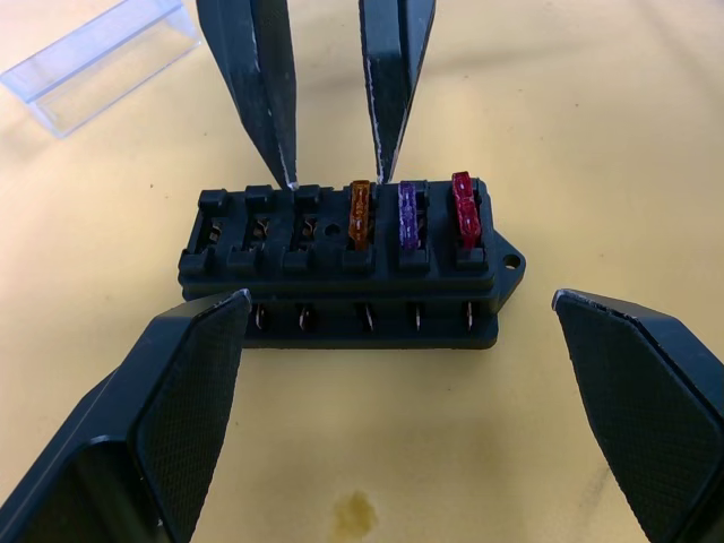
which one is more distant pixel (115,45) or the fuse box located at (345,264)
Answer:
pixel (115,45)
what is distance of pixel (36,167) to the camera
(in mm) Roughly is fine. Leave out the unit.
Answer:
209
What's the distance to pixel (318,346) from the camera position? (in mm) Roughly is fine. Leave out the unit.
Answer:
138
From this vantage point, how far off is pixel (175,390)? (in mm) Roughly is fine. Leave out the unit.
Answer:
65
How far is pixel (188,43) located from the fuse box located at (345,264)? (in mm) Roughly is fine. Leave out the unit.
Answer:
197
Compare the depth of pixel (379,268) and pixel (188,43). Which is farther?
Answer:
pixel (188,43)
How far away does pixel (379,113) sit from the point where this was shot? (in mm) Roughly is fine. Leave out the unit.
Answer:
109
